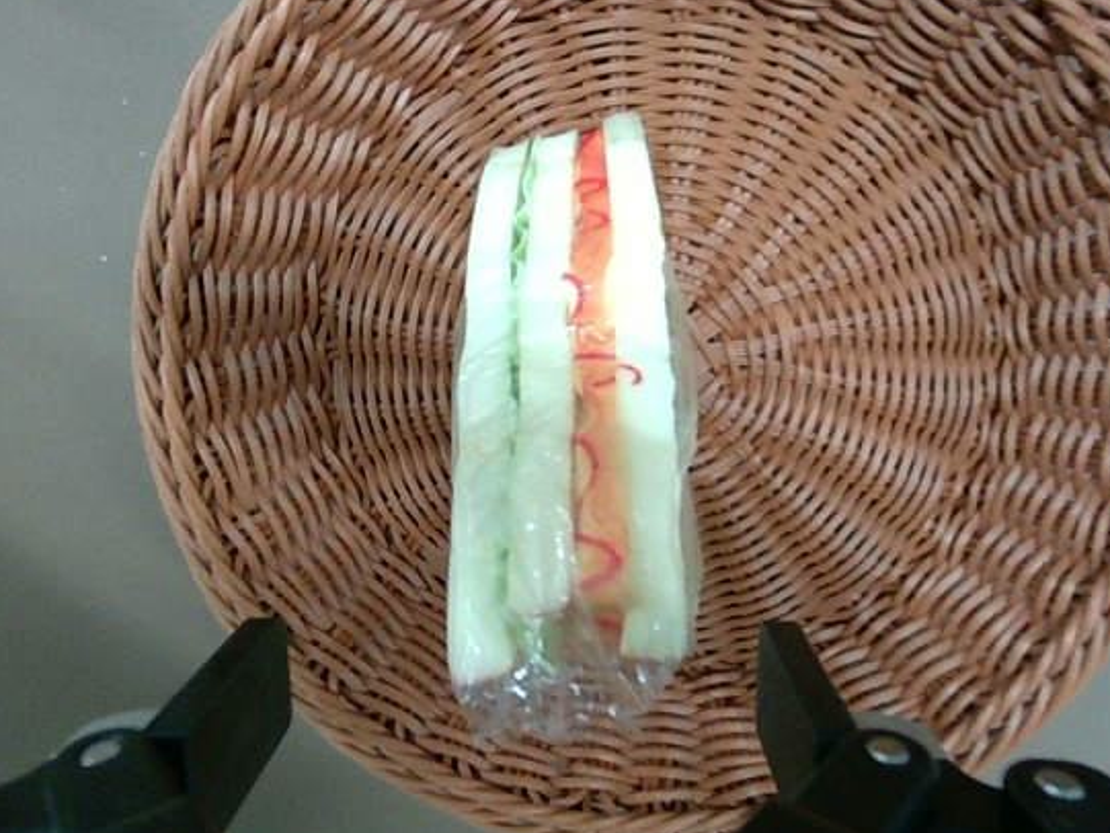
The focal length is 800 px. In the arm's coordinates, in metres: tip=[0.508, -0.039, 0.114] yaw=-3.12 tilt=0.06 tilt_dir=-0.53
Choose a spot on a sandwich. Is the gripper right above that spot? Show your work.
Sandwich: pixel (573, 431)
Going straight down, the gripper lands at: (529, 632)
Gap right in the picture ≈ 0.009 m
Gap up in the picture ≈ 0.039 m
Picture right, in the arm's axes = (cos(yaw), sin(yaw)) = (cos(-3.12), sin(-3.12)) = (-1.000, -0.022)
Picture up, in the arm's axes = (-sin(yaw), cos(yaw)) = (0.022, -1.000)
Move = gap right × picture right + gap up × picture up = 0.009 × (-1.000, -0.022) + 0.039 × (0.022, -1.000) = (-0.008, -0.039) m
Goal = tip + move = (0.508, -0.039) + (-0.008, -0.039) = (0.500, -0.078) m
Length of the move = √((-0.008)² + (-0.039)²) = 0.040 m
Lined up (within 0.02 m)? 0.040 ≥ 0.02, so no
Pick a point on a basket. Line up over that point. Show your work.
Basket: pixel (953, 286)
Going straight down, the gripper lands at: (529, 632)
Gap right in the picture ≈ 0.121 m
Gap up in the picture ≈ 0.067 m
Picture right, in the arm's axes = (cos(yaw), sin(yaw)) = (cos(-3.12), sin(-3.12)) = (-1.000, -0.022)
Picture up, in the arm's axes = (-sin(yaw), cos(yaw)) = (0.022, -1.000)
Move = gap right × picture right + gap up × picture up = 0.121 × (-1.000, -0.022) + 0.067 × (0.022, -1.000) = (-0.120, -0.070) m
Goal = tip + move = (0.508, -0.039) + (-0.120, -0.070) = (0.388, -0.109) m
Length of the move = √((-0.120)² + (-0.070)²) = 0.139 m
Lined up before the move (within 0.02 m)? 0.139 ≥ 0.02, so no
